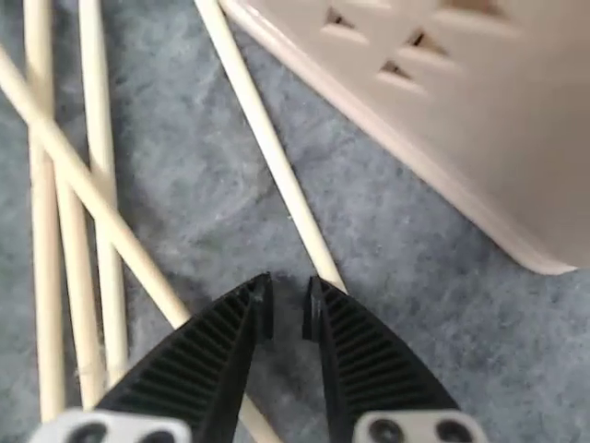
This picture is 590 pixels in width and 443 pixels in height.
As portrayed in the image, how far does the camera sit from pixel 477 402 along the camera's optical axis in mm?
131

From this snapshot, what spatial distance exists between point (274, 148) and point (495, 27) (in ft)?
0.226

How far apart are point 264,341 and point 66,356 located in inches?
2.11

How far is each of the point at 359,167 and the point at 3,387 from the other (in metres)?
0.117

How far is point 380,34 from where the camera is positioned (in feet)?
0.260

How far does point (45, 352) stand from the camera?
110 millimetres

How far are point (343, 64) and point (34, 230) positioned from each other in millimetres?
90

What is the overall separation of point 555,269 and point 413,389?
0.070 m

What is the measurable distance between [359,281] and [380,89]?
0.181 feet

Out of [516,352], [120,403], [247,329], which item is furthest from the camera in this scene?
[516,352]

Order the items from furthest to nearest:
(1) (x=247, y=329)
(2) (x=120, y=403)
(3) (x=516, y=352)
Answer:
1. (3) (x=516, y=352)
2. (1) (x=247, y=329)
3. (2) (x=120, y=403)

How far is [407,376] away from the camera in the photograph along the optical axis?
3.51 inches

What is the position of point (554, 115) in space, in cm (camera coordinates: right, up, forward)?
(3.9, 1.7, 6.6)

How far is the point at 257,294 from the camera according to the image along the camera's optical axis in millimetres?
108

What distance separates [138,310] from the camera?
0.116 metres

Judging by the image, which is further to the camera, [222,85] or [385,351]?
[222,85]

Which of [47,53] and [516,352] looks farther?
[516,352]

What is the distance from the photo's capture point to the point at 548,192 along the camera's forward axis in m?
0.088

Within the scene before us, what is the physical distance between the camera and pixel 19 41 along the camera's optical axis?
0.110 metres

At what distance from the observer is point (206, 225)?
118 mm

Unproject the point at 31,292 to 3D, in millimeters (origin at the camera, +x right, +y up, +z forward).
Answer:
(-74, -19, 113)

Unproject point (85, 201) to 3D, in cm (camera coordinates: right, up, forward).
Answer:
(-5.7, 0.5, 10.9)
